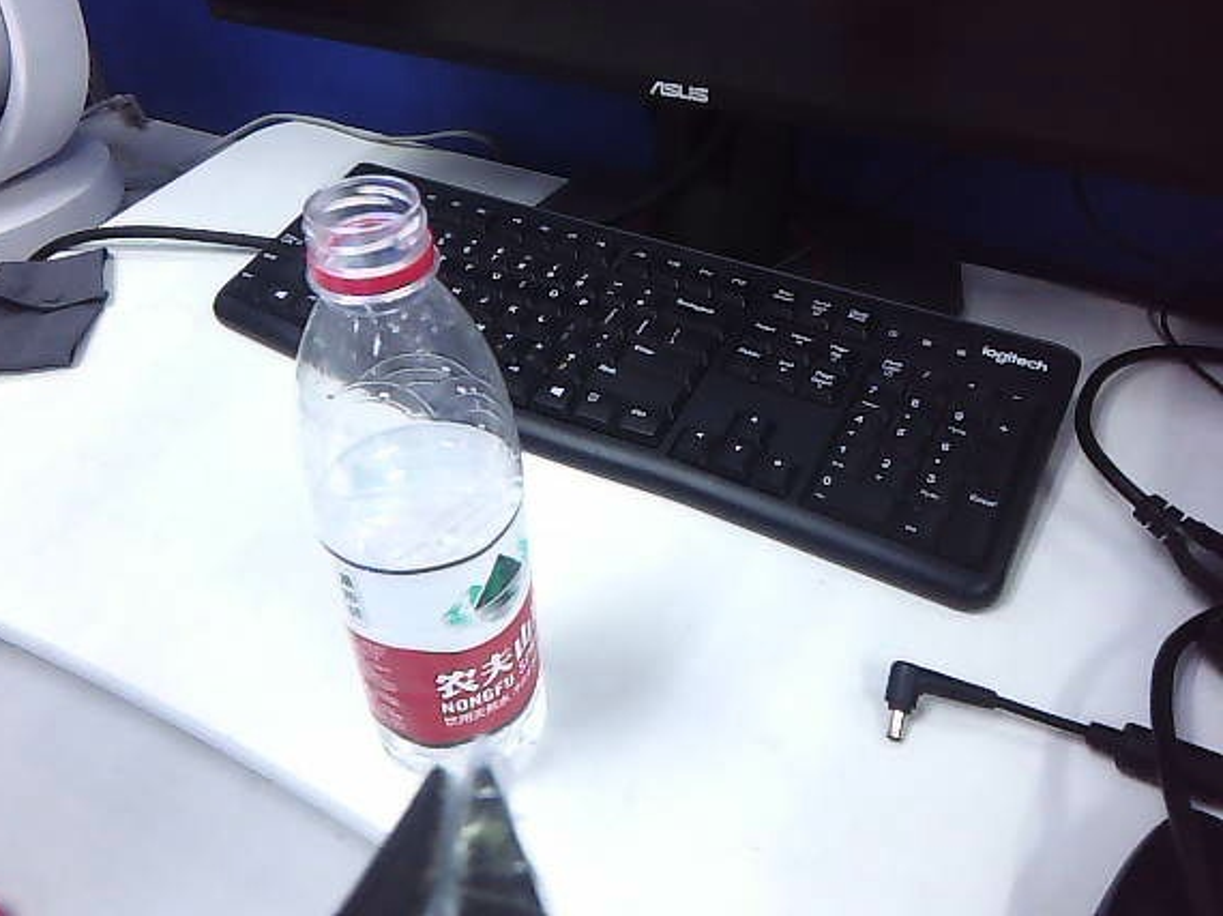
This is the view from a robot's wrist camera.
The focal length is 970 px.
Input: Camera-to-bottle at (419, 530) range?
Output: 26.6 centimetres
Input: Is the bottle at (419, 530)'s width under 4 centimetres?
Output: no
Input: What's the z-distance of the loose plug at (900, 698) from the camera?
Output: 36.0 centimetres
